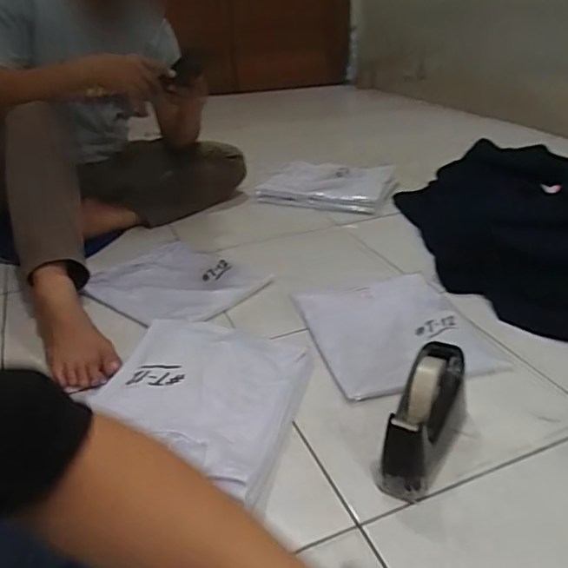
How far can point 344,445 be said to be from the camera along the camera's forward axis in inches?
29.60

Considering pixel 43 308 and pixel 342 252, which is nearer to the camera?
pixel 43 308

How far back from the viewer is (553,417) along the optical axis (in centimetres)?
76.3

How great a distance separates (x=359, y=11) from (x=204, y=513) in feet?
7.762

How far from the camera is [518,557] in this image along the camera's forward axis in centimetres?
57.4

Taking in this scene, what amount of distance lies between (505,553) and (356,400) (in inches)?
11.28

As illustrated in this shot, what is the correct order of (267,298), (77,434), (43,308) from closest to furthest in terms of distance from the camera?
(77,434) < (43,308) < (267,298)

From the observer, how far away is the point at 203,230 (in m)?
1.358

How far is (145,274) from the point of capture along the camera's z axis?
1121 mm

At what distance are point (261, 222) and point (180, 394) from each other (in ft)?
2.315

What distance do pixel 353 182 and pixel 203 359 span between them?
2.693ft

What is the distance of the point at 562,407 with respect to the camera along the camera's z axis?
0.780 m

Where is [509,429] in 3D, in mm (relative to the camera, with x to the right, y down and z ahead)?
(311, 201, 745)

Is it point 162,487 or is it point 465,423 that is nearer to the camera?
point 162,487

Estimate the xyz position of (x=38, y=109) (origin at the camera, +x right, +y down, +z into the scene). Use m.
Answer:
(-0.448, -0.318, 0.987)

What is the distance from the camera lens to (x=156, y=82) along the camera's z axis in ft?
3.353

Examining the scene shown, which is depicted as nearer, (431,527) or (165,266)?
(431,527)

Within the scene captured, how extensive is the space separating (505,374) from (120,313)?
686 millimetres

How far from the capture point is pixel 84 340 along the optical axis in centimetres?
91.2

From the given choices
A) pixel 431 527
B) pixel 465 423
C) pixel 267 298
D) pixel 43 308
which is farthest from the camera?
pixel 267 298

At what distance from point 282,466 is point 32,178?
0.745m

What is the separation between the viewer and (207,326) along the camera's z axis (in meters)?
0.873

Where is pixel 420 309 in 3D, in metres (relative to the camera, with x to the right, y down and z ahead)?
(0.252, 0.047, 0.996)
